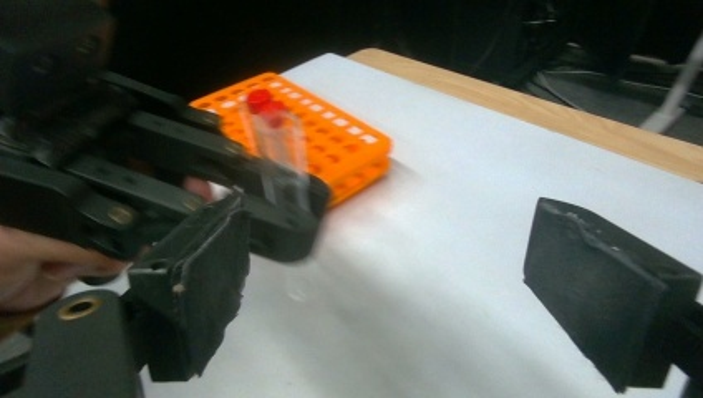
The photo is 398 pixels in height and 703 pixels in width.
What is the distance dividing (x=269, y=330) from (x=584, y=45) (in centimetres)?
202.1

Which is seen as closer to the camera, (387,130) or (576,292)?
(576,292)

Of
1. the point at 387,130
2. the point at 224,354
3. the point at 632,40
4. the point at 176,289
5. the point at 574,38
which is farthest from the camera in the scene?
the point at 574,38

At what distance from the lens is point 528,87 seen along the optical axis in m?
1.704

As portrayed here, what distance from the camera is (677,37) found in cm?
161.0

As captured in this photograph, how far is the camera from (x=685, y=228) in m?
0.291

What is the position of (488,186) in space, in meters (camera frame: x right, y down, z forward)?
(0.134, -0.012, 0.350)

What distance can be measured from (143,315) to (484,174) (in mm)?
348

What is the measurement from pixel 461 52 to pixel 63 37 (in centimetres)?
159.3

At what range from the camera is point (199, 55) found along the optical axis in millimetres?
1051

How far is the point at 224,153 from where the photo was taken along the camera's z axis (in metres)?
0.150

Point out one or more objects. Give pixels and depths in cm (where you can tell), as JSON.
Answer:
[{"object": "tube", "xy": [286, 156]}, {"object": "orange rack", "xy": [340, 141], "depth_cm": 35.0}]

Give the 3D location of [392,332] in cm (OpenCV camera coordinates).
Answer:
(2.9, 9.4, 25.3)

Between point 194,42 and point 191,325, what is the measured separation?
1146 mm

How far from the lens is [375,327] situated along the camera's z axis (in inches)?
10.11

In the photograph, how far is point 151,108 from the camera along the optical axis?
16.3 centimetres

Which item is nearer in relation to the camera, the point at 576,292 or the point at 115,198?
the point at 576,292

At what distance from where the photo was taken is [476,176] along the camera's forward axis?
14.27 inches
